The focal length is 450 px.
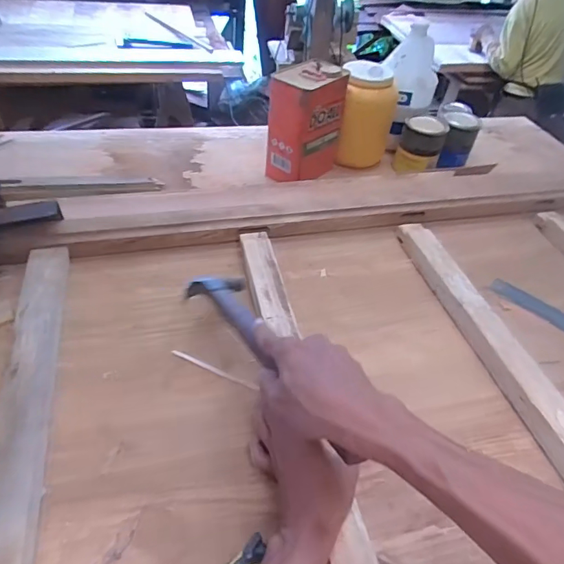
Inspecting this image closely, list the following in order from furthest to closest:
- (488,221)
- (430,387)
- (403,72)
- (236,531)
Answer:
(403,72) > (488,221) > (430,387) > (236,531)

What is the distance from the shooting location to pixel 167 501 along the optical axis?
452 mm

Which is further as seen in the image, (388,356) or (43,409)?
(388,356)

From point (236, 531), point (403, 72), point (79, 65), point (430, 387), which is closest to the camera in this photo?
point (236, 531)

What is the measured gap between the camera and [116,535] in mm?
422

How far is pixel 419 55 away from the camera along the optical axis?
112.1 centimetres

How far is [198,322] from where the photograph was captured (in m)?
0.600

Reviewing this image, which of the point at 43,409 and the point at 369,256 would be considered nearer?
the point at 43,409

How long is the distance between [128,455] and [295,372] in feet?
0.774

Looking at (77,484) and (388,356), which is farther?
(388,356)

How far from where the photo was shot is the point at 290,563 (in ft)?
1.136

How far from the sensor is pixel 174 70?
2.366 meters

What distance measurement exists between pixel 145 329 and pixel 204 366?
0.101 metres

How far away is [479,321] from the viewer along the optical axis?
616 millimetres

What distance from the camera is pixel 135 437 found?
1.612 ft

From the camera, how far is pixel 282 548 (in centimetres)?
36.8

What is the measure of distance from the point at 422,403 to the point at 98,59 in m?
2.378

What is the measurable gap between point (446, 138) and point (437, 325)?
67.2 cm

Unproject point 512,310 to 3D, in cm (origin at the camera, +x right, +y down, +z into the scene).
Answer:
(34.9, 4.3, 67.9)

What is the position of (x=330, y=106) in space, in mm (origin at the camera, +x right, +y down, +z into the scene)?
(109, -397, 1014)

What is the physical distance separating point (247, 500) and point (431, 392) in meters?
0.265

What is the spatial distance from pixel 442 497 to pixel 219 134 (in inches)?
45.19

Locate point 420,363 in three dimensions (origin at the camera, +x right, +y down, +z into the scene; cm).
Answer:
(18.6, 11.0, 60.2)
